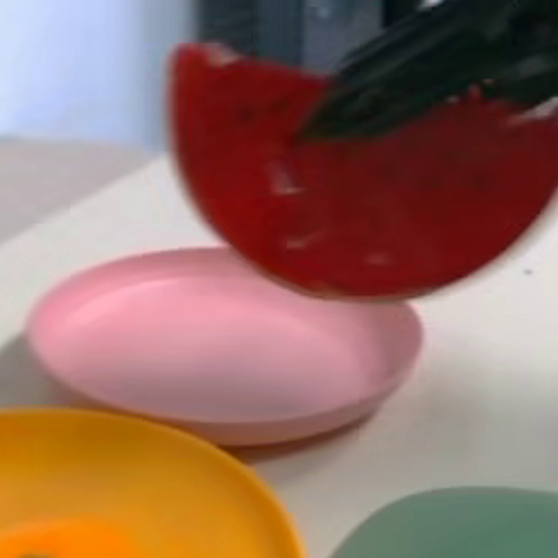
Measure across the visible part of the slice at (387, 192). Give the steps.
Actual span ~ 12.8 cm
Endpoints: (175, 152), (534, 221)
Apparent span = sqrt((534 - 175)**2 + (221 - 152)**2) = 366 px
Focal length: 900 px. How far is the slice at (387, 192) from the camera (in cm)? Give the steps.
Distance from the camera = focal length * actual span / apparent span = 900 * 12.8 / 366 = 31.5 cm
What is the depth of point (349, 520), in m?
0.33
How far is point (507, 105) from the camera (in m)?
0.29
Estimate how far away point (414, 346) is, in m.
0.41
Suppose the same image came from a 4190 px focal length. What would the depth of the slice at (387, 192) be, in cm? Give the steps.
Distance from the camera = focal length * actual span / apparent span = 4190 * 12.8 / 366 = 146.5 cm
